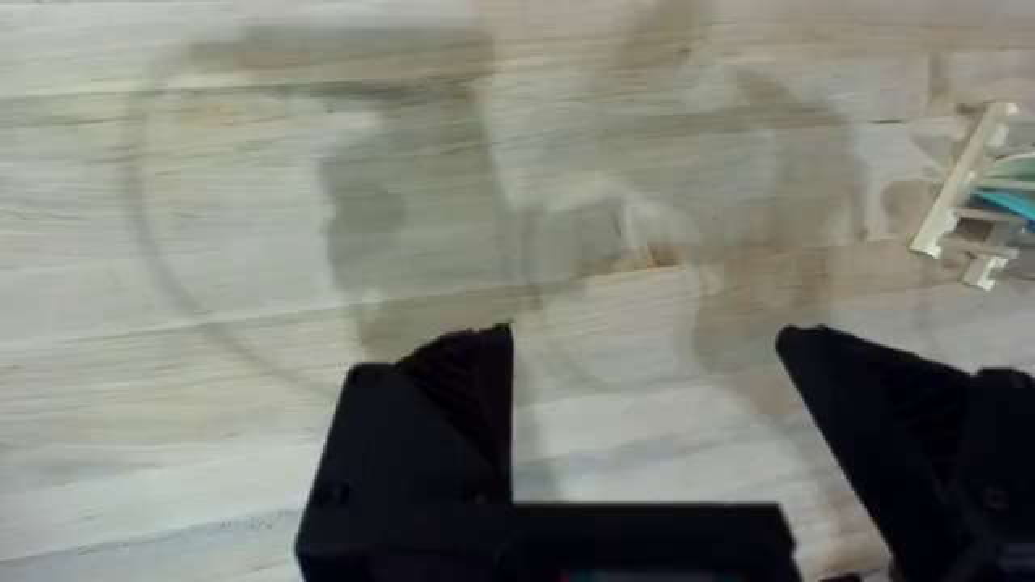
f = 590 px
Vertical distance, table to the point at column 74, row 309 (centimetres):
0.0
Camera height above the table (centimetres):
38.5
